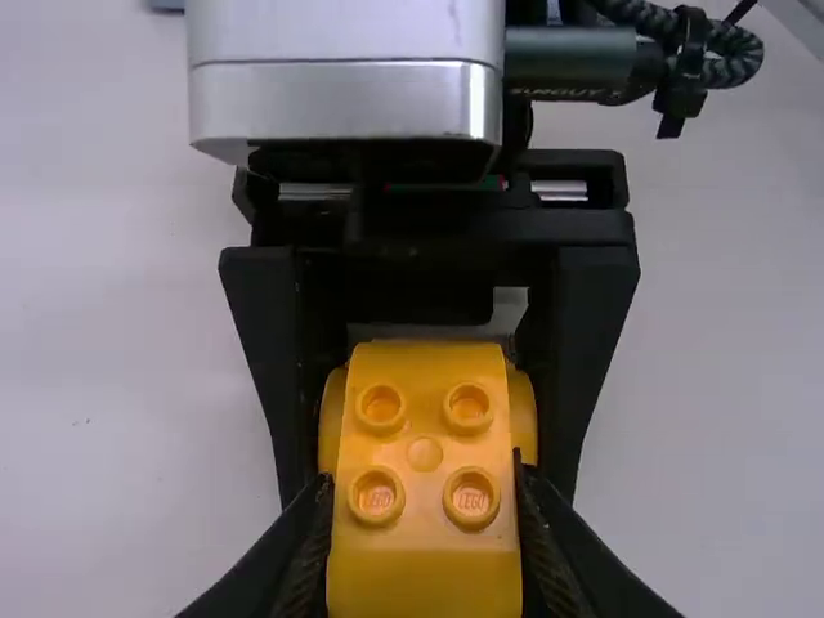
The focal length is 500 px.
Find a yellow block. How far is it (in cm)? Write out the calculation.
Position in the image: (416, 443)
Edges: (336, 480), (513, 480)
Span in the image = 513 − 336 = 177 px
Physical span ≈ 3.1 cm
Distance from the camera = focal length × physical span / span in the image = 500 × 3.1 / 177 = 8.8 cm
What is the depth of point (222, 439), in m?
0.155
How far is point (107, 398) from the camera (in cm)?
16.3
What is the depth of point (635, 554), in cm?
13.7
